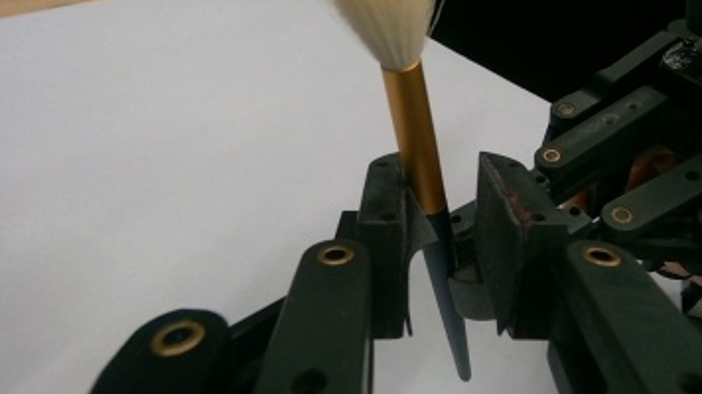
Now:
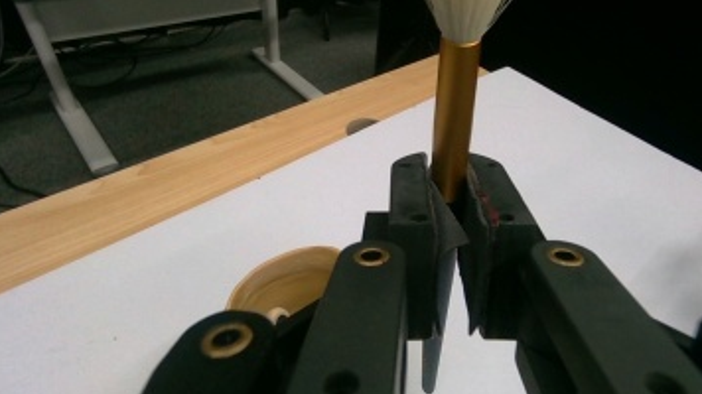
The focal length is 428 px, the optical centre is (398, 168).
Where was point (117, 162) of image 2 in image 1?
out of view
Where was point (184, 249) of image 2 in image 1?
out of view
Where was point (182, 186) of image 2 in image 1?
out of view
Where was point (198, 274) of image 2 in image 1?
out of view
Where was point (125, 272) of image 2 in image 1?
out of view
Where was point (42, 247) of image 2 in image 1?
out of view
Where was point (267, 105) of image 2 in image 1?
hidden
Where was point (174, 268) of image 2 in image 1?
out of view
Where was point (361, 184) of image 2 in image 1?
[38, 74]
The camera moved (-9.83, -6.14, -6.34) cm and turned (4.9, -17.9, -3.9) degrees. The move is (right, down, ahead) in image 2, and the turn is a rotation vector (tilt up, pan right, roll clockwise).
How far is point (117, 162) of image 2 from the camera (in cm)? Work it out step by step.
Same point in image 1: out of view, so can't triangulate
Depth ≈ 126.0 cm
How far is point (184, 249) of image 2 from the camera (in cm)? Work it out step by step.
Same point in image 1: out of view, so can't triangulate
Depth ≈ 31.9 cm
